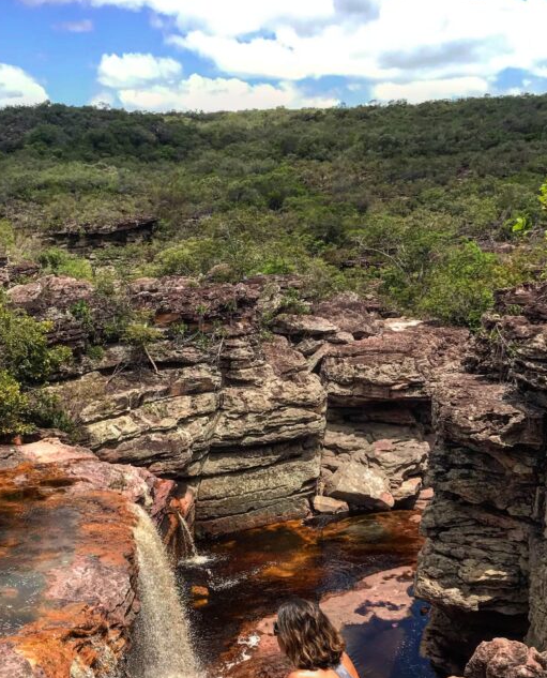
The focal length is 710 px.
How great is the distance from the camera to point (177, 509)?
57.5ft

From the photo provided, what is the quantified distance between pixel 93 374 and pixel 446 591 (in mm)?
11161

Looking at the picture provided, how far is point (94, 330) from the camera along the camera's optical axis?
20.0 metres

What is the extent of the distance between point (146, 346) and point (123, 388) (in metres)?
1.45

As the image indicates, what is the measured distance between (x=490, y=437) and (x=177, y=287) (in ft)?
43.0

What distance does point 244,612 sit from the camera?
50.3ft

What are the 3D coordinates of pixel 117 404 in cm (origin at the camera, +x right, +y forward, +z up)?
(-418, 1884, -176)

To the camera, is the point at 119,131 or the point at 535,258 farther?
the point at 119,131

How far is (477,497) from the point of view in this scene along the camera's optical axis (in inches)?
512

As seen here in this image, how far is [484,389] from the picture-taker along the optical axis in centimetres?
1362

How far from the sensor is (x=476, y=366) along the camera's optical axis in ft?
51.5

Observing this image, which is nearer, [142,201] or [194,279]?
[194,279]

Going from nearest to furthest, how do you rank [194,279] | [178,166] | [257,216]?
1. [194,279]
2. [257,216]
3. [178,166]

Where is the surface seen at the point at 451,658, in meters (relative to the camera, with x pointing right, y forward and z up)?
(3.45, 13.58, -6.20)

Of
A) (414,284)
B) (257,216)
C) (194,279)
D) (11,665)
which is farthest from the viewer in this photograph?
(257,216)

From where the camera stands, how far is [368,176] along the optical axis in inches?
2316

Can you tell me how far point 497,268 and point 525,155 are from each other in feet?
105

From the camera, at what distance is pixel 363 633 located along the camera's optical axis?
14863 mm

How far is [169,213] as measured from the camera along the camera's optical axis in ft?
151

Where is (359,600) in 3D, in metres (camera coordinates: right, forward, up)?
(1.98, 16.16, -6.04)

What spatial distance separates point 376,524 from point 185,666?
9123 millimetres

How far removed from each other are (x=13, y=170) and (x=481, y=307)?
42398 mm
